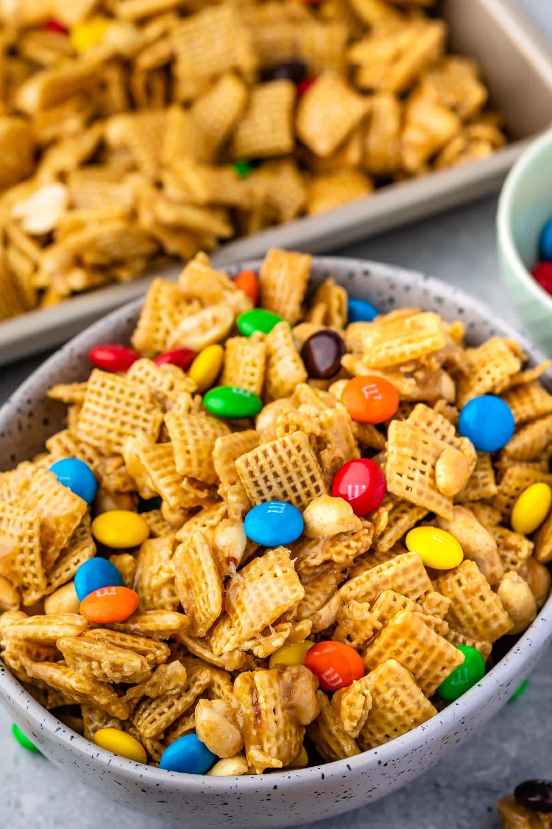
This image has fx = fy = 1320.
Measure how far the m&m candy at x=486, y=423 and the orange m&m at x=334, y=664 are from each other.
The direct distance between the m&m candy at x=486, y=423 and the orange m&m at x=334, y=664 works out to 69 mm.
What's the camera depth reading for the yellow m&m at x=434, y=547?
As far as I can tell, the yellow m&m at x=434, y=547 is 293 mm from the camera.
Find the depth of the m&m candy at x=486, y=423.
The z-distance from the camera to the m&m candy at x=486, y=423 is 311 mm.
